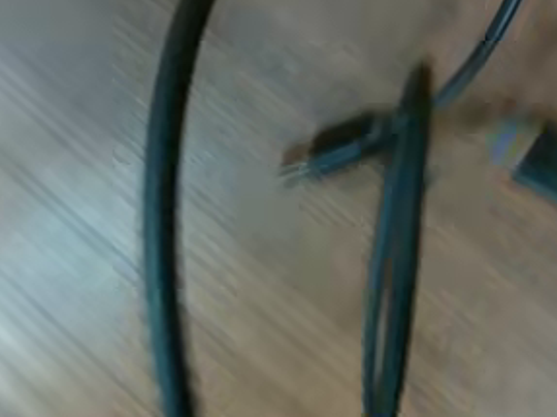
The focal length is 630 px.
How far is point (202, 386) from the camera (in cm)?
22.1
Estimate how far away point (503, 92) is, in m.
0.154
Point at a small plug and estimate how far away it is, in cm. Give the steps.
Position in the image: (350, 140)
Endpoints: (281, 168), (390, 126)
Size in the image = sqrt((390 - 281)^2 + (168 - 126)^2) = 117 px
Real size ≈ 3.3 cm
Depth = focal length * real size / size in the image = 630 * 3.3 / 117 = 17.8 cm
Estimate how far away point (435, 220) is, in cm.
17.0
